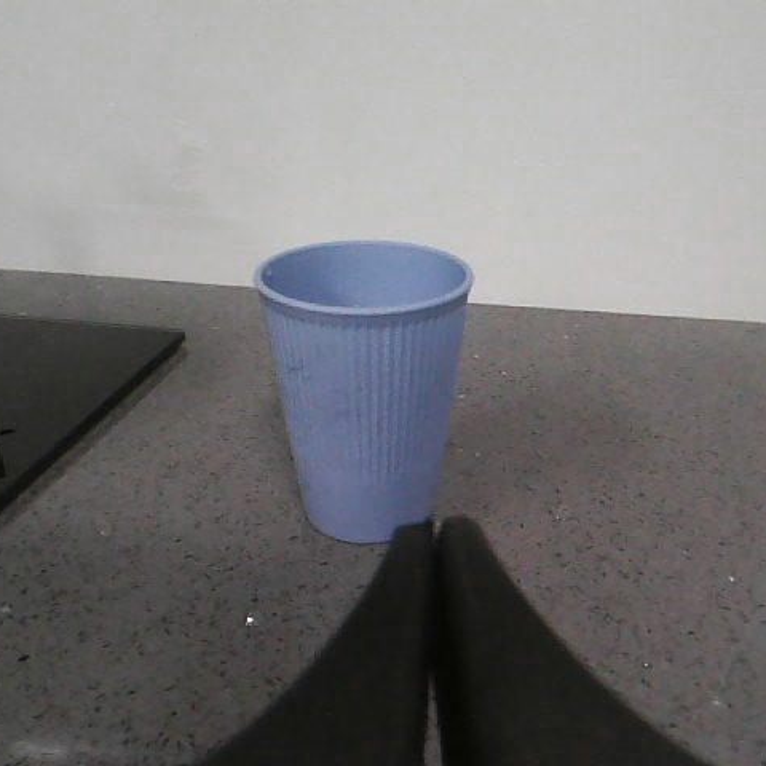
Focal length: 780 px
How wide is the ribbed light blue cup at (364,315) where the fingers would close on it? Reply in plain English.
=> I'd put it at 0.064 metres.
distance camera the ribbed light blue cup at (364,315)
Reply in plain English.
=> The ribbed light blue cup at (364,315) sits about 0.255 metres away.
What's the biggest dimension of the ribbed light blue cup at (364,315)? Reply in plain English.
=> It comes to about 0.123 metres.
